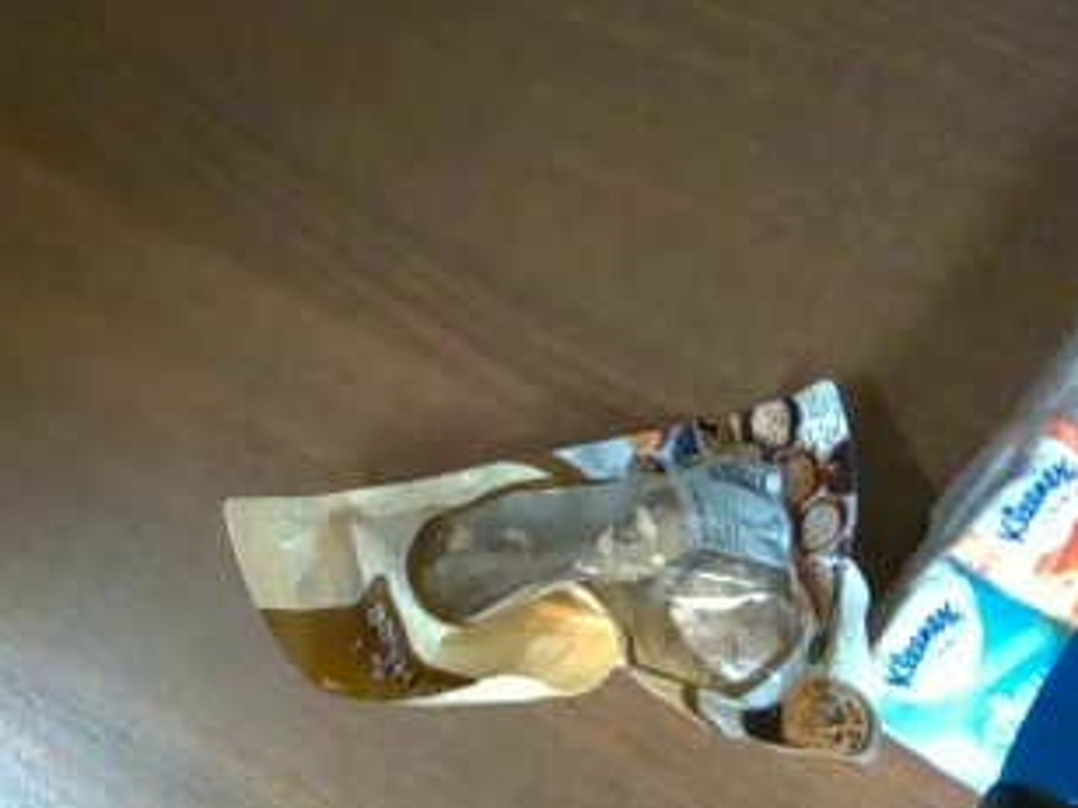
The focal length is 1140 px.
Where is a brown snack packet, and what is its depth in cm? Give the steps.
Pixel: (638, 554)
Endpoints: (308, 677), (857, 567)
Size in pixels = sqrt((857 - 308)^2 + (677 - 567)^2) = 560 px
Real size ≈ 18.1 cm
Depth = focal length * real size / size in pixels = 1140 * 18.1 / 560 = 36.8 cm
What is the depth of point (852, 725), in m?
0.33
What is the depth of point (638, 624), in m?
0.36
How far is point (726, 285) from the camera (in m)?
0.42
